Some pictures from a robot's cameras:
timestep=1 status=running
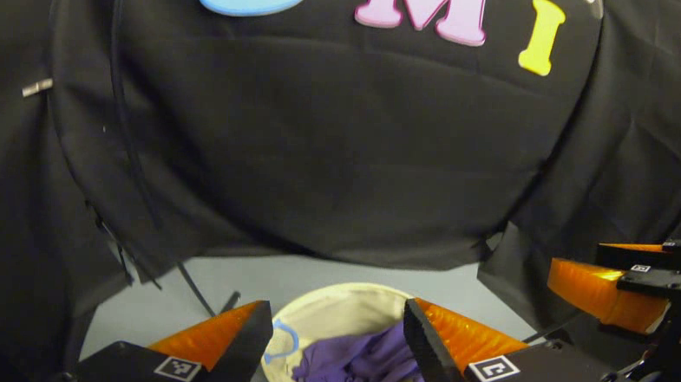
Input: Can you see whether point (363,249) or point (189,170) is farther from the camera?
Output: point (363,249)
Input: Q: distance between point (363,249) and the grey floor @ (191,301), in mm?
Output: 733
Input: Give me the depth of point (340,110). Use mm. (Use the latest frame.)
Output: 666
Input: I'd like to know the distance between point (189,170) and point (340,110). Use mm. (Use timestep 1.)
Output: 498
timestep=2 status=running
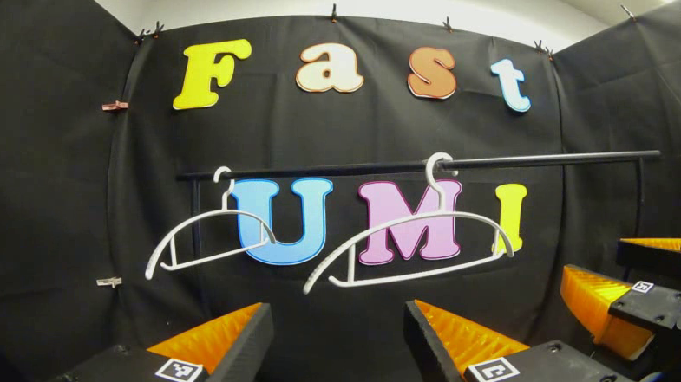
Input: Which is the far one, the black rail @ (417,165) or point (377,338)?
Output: point (377,338)
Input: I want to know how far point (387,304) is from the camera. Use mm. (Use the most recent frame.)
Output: 849
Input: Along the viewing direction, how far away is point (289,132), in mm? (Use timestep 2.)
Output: 874
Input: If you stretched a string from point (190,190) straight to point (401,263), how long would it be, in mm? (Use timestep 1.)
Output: 924
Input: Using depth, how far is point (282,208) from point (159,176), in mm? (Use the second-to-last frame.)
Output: 431
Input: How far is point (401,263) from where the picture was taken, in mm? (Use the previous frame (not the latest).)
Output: 1186
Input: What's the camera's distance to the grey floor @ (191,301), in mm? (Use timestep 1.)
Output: 887
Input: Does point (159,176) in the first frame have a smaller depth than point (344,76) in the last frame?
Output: Yes
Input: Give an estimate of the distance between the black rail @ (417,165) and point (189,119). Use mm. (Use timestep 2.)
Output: 820
